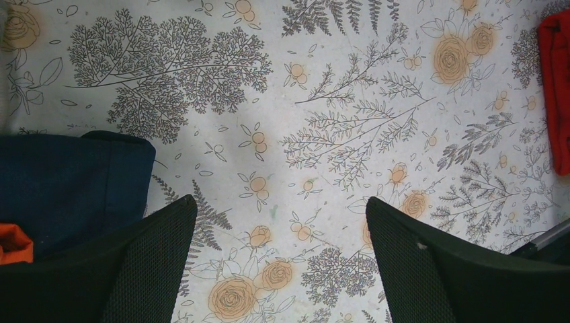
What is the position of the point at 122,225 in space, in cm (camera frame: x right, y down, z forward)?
(-11.4, 4.2, 19.9)

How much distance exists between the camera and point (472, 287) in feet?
0.215

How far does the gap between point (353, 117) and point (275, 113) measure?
6.8 cm

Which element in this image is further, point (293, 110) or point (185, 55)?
point (293, 110)

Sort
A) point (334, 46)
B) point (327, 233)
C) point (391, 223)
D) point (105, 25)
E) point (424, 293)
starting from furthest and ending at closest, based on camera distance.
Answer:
point (327, 233) > point (334, 46) > point (105, 25) > point (391, 223) > point (424, 293)

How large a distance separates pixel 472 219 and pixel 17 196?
1.256 feet

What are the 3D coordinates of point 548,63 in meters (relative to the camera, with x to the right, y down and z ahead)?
(0.272, -0.105, 0.297)

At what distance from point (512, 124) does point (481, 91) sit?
5.9 centimetres

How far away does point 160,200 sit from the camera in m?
0.211

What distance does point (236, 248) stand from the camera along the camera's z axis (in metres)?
0.234

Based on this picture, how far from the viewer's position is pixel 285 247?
0.246 m

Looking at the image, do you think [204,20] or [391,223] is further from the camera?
[204,20]

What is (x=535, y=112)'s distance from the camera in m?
0.310

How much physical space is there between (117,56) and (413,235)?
0.204 m

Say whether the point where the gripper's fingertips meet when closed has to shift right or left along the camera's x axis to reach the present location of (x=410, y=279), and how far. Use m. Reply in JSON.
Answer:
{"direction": "right", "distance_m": 0.044}

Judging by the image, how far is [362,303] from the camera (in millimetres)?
280

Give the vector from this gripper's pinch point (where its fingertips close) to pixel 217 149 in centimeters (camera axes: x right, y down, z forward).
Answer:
(-5.0, -3.0, 6.9)

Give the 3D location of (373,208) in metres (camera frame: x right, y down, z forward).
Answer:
(0.041, 0.021, 0.137)

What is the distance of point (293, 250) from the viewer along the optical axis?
9.81 inches

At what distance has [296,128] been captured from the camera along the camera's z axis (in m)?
0.234

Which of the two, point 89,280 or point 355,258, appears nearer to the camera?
point 89,280

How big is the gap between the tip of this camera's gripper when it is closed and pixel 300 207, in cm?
9.9

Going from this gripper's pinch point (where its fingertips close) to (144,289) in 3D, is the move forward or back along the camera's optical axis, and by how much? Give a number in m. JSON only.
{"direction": "back", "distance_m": 0.056}

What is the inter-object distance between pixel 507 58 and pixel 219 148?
0.297 meters

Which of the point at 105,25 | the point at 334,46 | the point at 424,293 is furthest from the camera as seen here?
the point at 334,46

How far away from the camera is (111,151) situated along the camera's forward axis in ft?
0.573

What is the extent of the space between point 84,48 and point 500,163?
1.269ft
